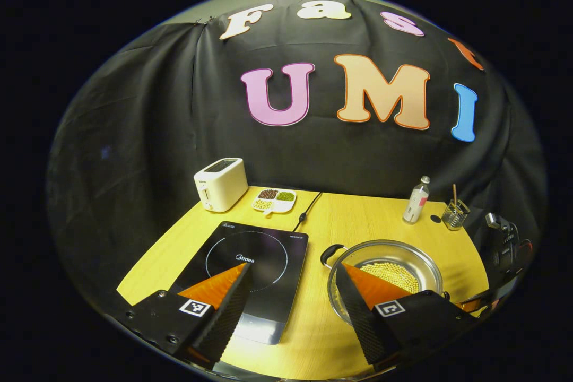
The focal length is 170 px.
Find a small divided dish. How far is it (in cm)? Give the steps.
Position in the image: (275, 199)
Edge pixels: (255, 198), (294, 202)
Size in the image = sqrt((294 - 255)^2 + (202 - 198)^2) = 39 px
True size: about 15.7 cm
Depth = focal length * true size / size in the image = 170 * 15.7 / 39 = 68.4 cm
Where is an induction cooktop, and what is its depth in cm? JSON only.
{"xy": [239, 243], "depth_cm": 39.7}
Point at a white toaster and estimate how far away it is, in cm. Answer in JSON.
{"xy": [220, 179], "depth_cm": 53.9}
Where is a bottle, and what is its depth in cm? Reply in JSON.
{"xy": [420, 191], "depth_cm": 43.4}
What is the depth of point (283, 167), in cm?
71.0
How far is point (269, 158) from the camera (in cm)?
70.5
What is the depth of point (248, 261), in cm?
34.6
